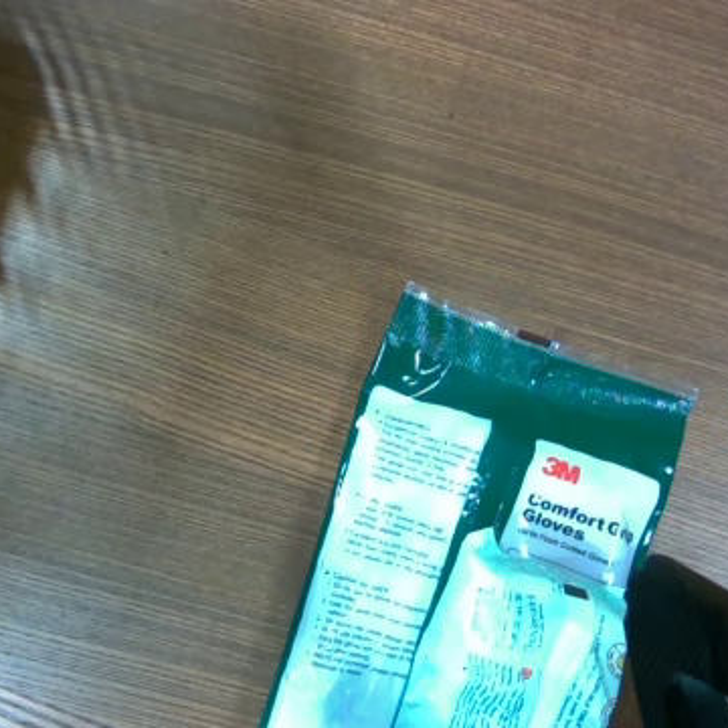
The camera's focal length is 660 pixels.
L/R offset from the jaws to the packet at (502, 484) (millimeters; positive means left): -89
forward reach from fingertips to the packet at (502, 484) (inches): 5.9
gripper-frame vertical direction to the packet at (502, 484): down
